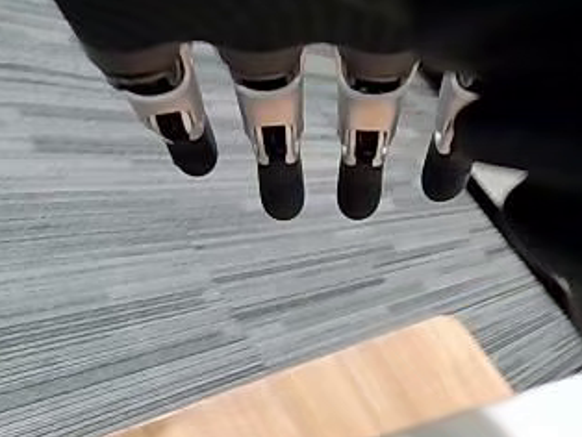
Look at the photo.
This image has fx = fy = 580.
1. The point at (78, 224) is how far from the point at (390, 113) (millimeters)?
roughly 647 mm
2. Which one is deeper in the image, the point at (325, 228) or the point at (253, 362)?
the point at (325, 228)
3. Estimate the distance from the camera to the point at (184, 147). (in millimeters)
roughly 154 mm
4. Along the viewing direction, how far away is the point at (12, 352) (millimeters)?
roughly 581 mm
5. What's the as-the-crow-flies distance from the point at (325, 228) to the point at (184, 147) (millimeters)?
roughly 797 mm
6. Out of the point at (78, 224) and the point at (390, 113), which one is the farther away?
the point at (78, 224)
